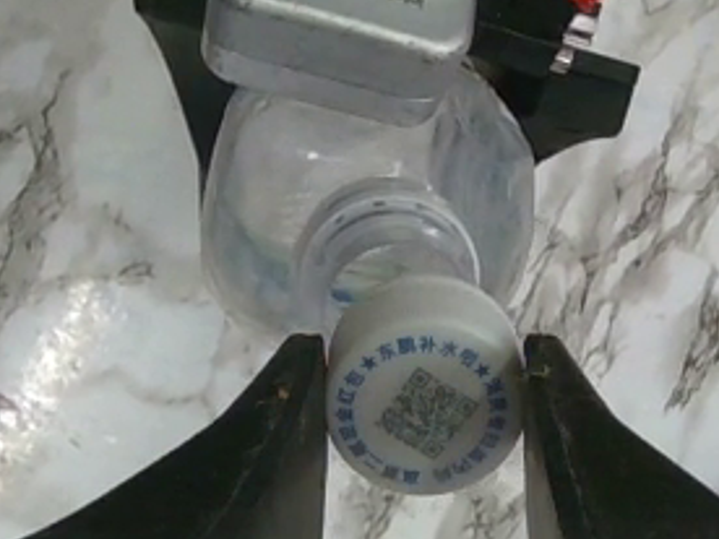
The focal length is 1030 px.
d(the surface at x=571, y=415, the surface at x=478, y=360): 1.3 inches
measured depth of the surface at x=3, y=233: 15.5 inches
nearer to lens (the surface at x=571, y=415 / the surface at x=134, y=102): The surface at x=571, y=415
